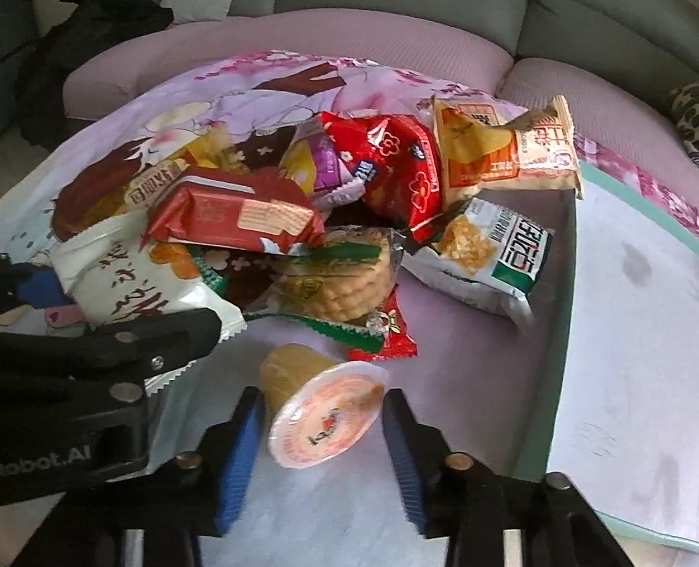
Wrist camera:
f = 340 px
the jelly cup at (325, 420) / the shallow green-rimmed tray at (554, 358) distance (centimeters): 10.0
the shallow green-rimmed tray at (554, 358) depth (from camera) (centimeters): 12.8
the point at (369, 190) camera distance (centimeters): 18.7
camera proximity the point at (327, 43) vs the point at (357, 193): point at (357, 193)
